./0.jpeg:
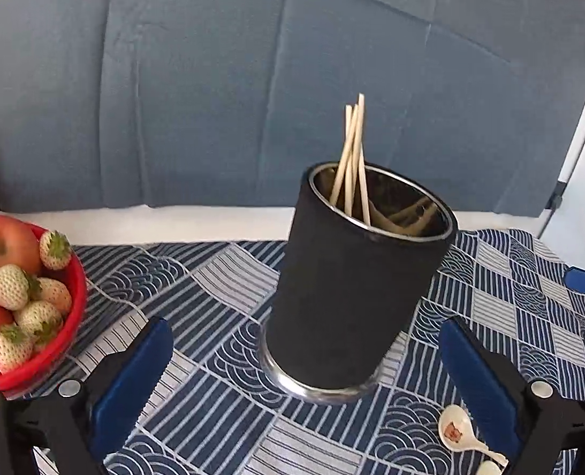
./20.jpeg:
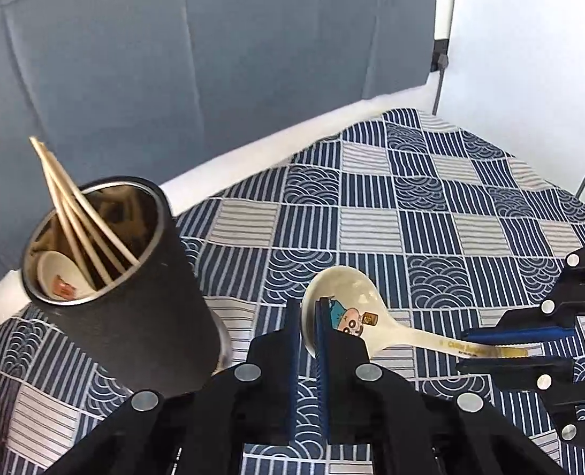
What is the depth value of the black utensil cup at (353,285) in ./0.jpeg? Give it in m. 0.185
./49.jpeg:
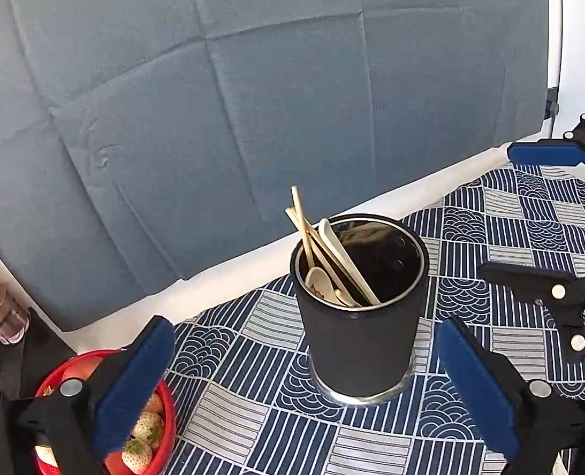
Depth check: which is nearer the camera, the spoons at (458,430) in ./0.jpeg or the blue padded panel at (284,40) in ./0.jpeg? spoons
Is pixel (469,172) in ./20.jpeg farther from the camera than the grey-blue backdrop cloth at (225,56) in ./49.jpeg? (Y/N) Y
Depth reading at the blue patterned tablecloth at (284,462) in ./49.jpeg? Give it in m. 0.270
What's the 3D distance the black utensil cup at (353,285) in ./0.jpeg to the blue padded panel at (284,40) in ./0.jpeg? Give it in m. 0.295
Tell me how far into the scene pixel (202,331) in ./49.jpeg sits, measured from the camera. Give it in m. 0.411
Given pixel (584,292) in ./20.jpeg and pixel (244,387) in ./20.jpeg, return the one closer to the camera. pixel (244,387) in ./20.jpeg
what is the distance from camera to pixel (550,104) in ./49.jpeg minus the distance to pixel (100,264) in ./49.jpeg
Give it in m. 0.237
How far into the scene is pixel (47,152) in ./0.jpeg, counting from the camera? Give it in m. 0.318
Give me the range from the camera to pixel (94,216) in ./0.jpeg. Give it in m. 0.382
